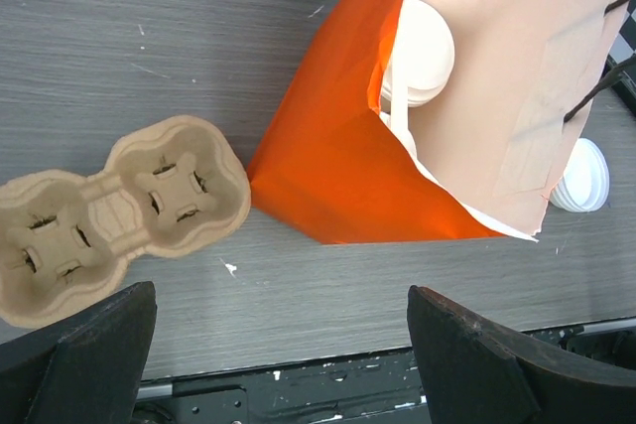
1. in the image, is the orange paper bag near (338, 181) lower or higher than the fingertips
In the image, the orange paper bag near (338, 181) appears higher than the fingertips.
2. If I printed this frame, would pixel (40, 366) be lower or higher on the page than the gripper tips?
In the frame, pixel (40, 366) appears lower than the gripper tips.
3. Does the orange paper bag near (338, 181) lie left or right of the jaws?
The answer is right.
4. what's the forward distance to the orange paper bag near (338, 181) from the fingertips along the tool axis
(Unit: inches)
Close to 4.4 inches.
